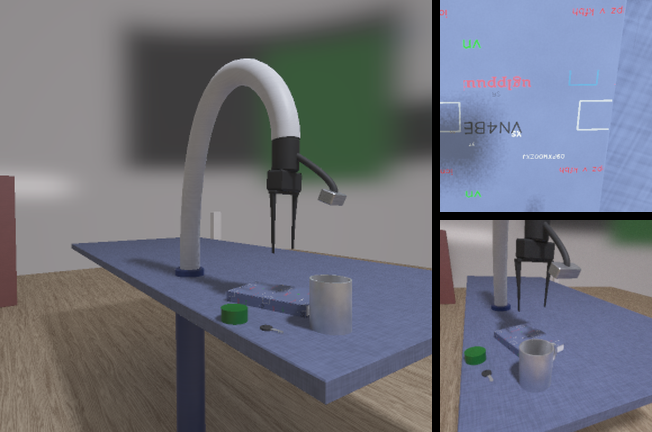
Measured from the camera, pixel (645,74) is 24.1 cm away.
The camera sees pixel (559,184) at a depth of 23.7 cm.
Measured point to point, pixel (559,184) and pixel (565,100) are 5.0 cm apart.
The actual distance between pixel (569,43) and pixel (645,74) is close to 5.9 cm.
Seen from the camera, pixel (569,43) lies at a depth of 20.1 cm.
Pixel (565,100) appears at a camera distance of 21.4 cm.
